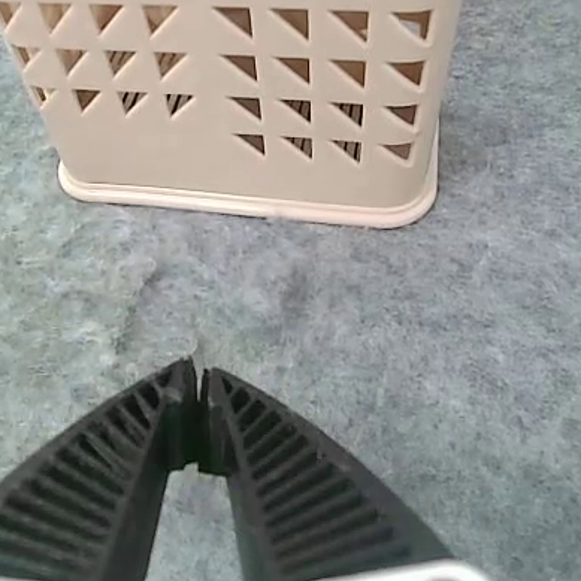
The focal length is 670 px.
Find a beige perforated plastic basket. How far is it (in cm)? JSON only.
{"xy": [229, 51], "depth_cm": 19.1}
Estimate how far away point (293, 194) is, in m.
0.234
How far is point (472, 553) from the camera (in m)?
0.169
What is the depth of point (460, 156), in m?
0.251
